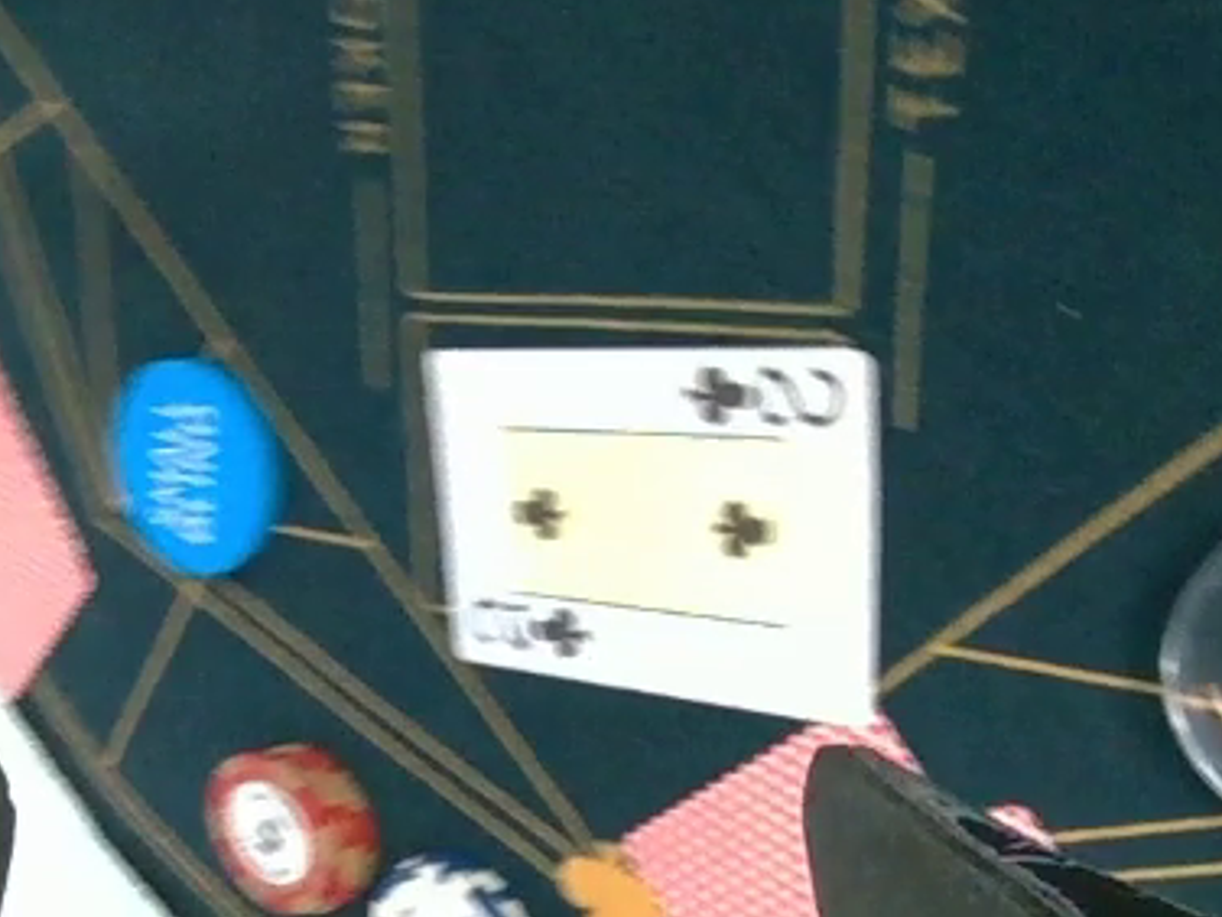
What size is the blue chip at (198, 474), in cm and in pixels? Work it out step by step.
Actual size: about 5.0 cm
Opposite edges: (187, 359), (209, 576)
Size in pixels = sqrt((209 - 187)^2 + (576 - 359)^2) = 218 px
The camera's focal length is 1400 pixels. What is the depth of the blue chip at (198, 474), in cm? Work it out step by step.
Distance = focal length * actual size / size in pixels = 1400 * 5.0 / 218 = 32.1 cm
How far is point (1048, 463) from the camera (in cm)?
20.5
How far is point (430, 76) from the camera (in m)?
0.258
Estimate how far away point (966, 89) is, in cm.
19.9
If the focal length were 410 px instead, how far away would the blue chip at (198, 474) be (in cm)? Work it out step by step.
Distance = focal length * actual size / size in pixels = 410 * 5.0 / 218 = 9.4 cm
